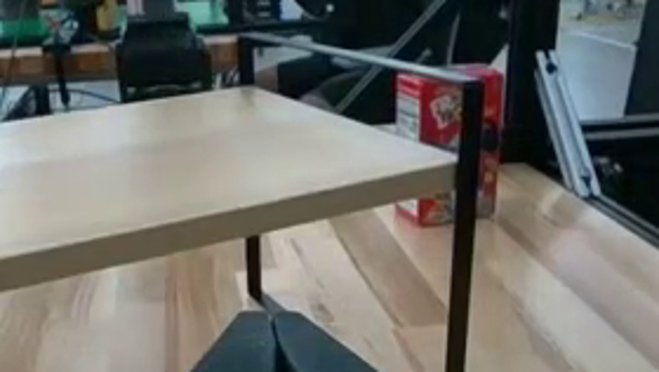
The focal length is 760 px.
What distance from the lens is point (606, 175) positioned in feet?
2.712

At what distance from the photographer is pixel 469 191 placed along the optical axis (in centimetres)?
33.9

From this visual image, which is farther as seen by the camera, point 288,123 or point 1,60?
point 1,60

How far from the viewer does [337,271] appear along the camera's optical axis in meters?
0.581

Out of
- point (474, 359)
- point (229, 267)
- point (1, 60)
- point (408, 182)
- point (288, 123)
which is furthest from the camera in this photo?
point (1, 60)

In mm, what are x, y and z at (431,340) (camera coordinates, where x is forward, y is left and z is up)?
(488, -62, -97)

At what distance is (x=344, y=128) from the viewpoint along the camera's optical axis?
1.282 feet

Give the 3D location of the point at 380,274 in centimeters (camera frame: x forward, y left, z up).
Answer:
(57.7, -3.5, -6.6)

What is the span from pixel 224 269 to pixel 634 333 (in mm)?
281

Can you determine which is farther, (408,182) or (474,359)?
(474,359)

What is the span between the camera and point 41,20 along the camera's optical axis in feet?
6.450

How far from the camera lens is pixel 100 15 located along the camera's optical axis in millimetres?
1746

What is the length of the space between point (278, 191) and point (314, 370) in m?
0.214

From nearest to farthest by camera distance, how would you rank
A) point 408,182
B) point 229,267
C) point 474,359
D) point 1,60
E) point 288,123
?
point 408,182, point 288,123, point 474,359, point 229,267, point 1,60

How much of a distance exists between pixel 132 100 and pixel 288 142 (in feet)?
1.267

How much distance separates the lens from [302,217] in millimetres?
296

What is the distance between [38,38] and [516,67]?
130.2 centimetres

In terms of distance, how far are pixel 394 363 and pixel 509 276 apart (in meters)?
0.152

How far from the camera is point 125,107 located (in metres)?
0.443

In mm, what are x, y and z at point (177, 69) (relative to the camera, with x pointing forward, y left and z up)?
(712, 144, 110)

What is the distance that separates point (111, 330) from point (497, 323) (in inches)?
9.93

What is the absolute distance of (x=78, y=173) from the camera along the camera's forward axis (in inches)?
12.71
